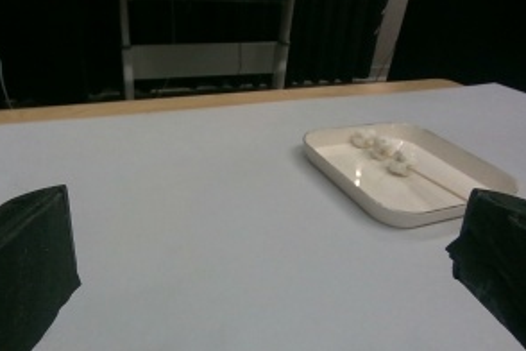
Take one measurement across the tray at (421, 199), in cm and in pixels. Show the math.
Real span ~ 16.3 cm
Edge pixels: (328, 175), (510, 175)
Span in pixels = 510 - 328 = 182 px
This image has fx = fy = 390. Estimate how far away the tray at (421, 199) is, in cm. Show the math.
Depth = focal length * real span / span in pixels = 390 * 16.3 / 182 = 34.9 cm
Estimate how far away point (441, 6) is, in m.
1.19
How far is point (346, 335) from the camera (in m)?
0.21
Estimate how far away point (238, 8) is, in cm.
190.4
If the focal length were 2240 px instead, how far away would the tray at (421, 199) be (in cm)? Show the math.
Depth = focal length * real span / span in pixels = 2240 * 16.3 / 182 = 200.6 cm
